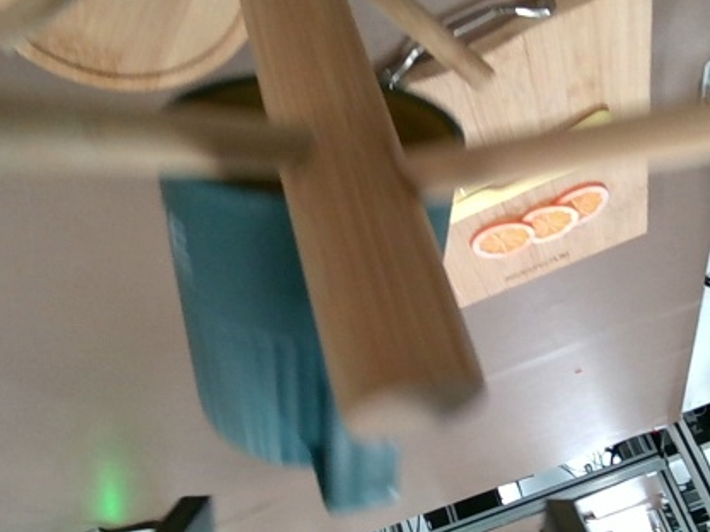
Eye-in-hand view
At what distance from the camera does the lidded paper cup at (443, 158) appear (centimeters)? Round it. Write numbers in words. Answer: not in this picture
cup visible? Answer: yes
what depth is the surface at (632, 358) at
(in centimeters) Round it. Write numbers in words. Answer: one hundred four centimetres
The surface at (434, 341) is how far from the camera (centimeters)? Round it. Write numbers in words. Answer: ten centimetres
